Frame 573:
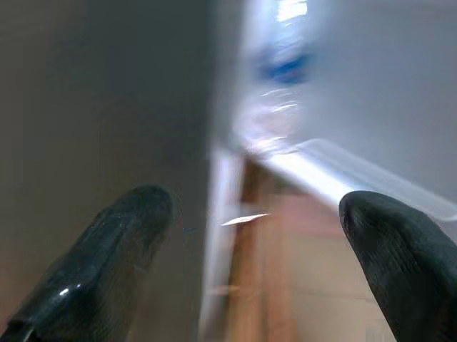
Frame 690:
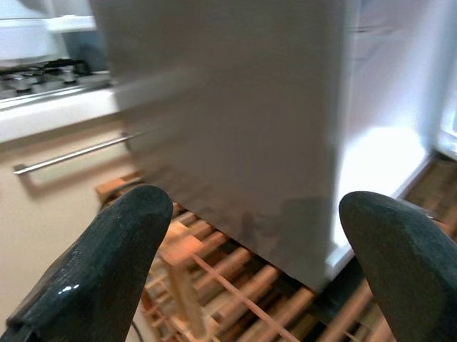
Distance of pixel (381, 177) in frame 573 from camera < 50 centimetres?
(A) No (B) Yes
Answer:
(B) Yes
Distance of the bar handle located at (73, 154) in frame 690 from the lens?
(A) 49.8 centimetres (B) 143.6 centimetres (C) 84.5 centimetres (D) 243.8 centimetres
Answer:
(A) 49.8 centimetres
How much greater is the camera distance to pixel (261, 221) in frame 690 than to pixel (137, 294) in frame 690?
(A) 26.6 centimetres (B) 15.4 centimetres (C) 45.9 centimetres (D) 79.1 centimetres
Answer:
(A) 26.6 centimetres
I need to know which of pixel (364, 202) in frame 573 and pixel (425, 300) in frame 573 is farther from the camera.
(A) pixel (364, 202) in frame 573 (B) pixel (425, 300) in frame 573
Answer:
(A) pixel (364, 202) in frame 573
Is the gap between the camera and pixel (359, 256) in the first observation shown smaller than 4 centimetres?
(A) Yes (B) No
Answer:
(B) No
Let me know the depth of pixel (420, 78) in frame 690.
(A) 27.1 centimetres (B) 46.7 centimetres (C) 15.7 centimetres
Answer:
(B) 46.7 centimetres
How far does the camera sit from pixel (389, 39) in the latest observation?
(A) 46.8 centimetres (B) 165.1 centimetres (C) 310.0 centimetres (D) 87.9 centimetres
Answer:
(A) 46.8 centimetres
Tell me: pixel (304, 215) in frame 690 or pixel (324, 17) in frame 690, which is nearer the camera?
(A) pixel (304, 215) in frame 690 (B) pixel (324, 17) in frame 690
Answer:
(B) pixel (324, 17) in frame 690
